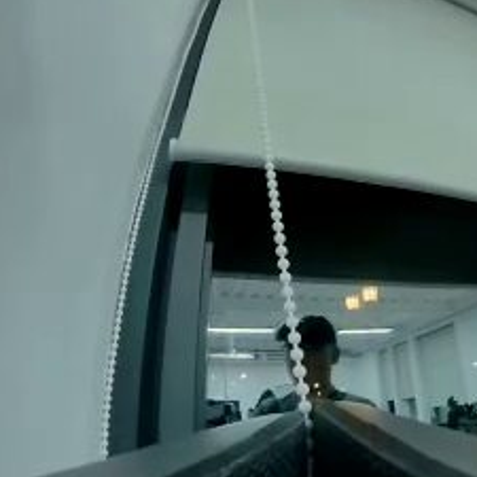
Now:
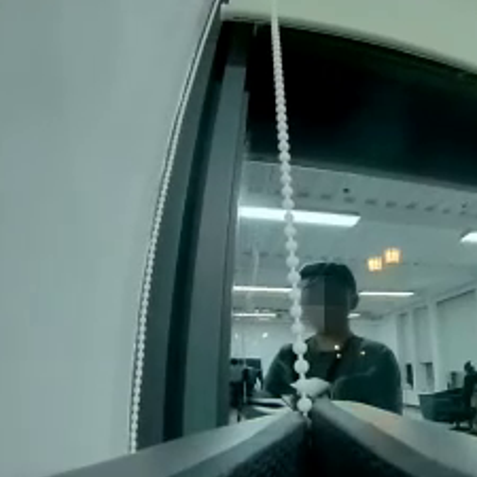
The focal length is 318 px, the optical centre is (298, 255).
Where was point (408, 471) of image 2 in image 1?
on the gripper
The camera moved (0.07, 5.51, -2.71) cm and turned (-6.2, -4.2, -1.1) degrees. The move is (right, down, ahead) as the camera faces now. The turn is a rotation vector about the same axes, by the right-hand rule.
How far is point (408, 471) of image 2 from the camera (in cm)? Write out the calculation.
In image 1: it moves with the camera, so can't triangulate
Depth by eye ≈ 6.1 cm
